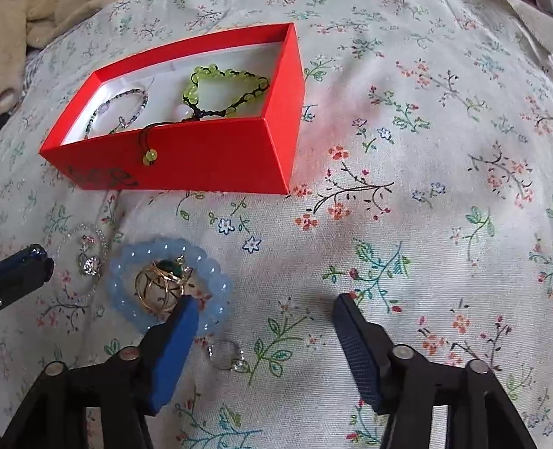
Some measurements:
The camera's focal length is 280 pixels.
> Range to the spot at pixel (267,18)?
259 millimeters
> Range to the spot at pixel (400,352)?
73 millimeters
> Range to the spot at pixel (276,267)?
136 millimeters
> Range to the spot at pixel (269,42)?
146 millimeters
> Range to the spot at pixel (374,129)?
159 millimeters
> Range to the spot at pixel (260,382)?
110 millimeters
